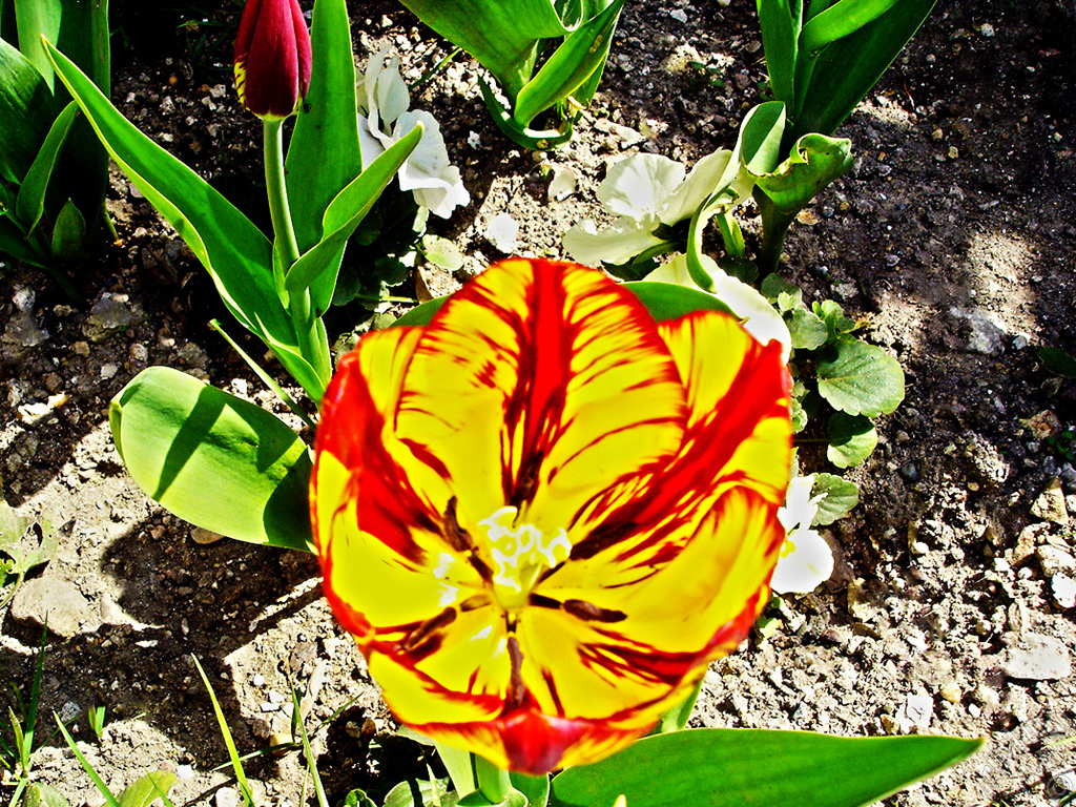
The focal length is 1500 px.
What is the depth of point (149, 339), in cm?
40.1
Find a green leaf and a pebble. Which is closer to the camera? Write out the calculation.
Green leaf: at (195, 220), depth ≈ 33.4 cm
Pebble: at (50, 606), depth ≈ 36.8 cm
Depths: 33.4 < 36.8
Answer: green leaf
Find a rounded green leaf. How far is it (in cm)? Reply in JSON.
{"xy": [214, 457], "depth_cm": 30.8}
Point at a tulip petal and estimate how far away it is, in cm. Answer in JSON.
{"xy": [541, 393], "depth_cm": 28.4}
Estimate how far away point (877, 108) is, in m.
0.48
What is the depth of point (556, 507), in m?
0.30
